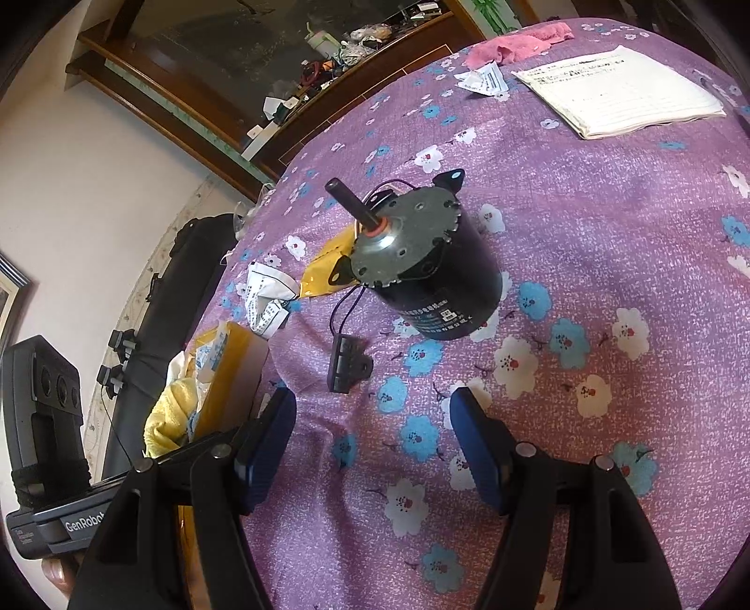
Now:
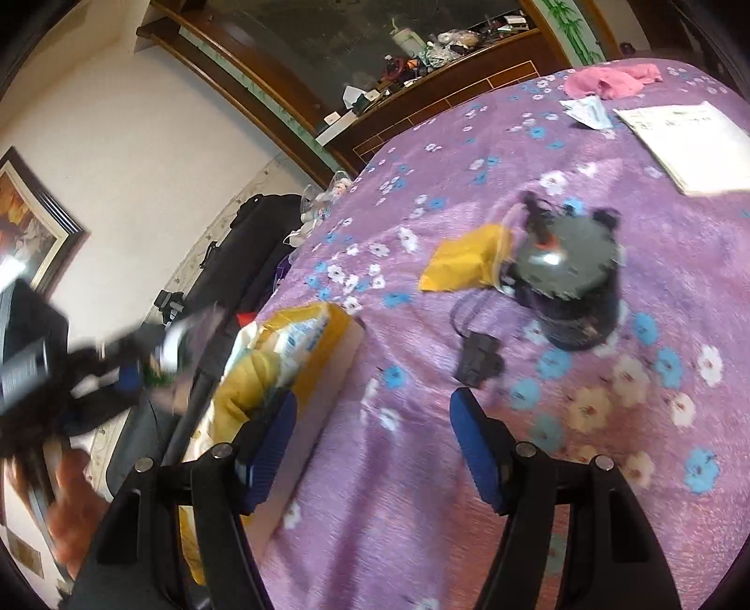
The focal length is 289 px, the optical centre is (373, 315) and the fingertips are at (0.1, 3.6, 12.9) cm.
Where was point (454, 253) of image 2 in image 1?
[323, 254]
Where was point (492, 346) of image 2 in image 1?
[354, 346]
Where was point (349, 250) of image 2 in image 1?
[250, 266]
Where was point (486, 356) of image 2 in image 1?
[347, 358]
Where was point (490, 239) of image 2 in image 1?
[352, 234]
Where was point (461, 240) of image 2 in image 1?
[336, 239]
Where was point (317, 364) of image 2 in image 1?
[223, 384]
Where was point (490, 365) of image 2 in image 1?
[356, 367]
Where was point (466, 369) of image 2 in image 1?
[332, 374]
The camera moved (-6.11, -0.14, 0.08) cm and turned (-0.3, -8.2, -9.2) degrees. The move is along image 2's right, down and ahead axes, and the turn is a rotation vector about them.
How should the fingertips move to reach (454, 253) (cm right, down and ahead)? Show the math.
In image 1: (323, 254)
Lens distortion: small
With the camera's turn undone = (323, 254) rotated by (0.3, 8.2, 9.2) degrees = (375, 249)
Disparity in x = 375 − 454 = -79 px
Pixels from centre = 375 − 373 = 2 px
Depth = (focal length × move right − pixels from centre × move ahead) ÷ disparity = (289 × (-6.11) − 2 × 0.08) ÷ (-79) = (-1765.79 − 0.16) ÷ (-79) = -1765.95 ÷ (-79) = 22.4 cm
Right of the camera ≈ 6.5 cm
Down from the camera ≈ -5.1 cm
From the fingertips = (right, down, depth) − fingertips = (6.5, -5.1, 22.4) − (0.1, 3.6, 12.9) = (6.4, -8.7, 9.5) cm
Is that point where the fingertips would close? no
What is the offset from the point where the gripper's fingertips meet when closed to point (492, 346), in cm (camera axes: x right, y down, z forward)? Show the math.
In image 1: (354, 346)
Lens distortion: too large to triangulate
Depth by eye ≈ 16.1 cm
Right of the camera ≈ 7.1 cm
Down from the camera ≈ 1.8 cm
From the fingertips = (right, down, depth) − fingertips = (7.1, 1.8, 16.1) − (0.1, 3.6, 12.9) = (7.0, -1.8, 3.2) cm
Is that point where the fingertips would close? no
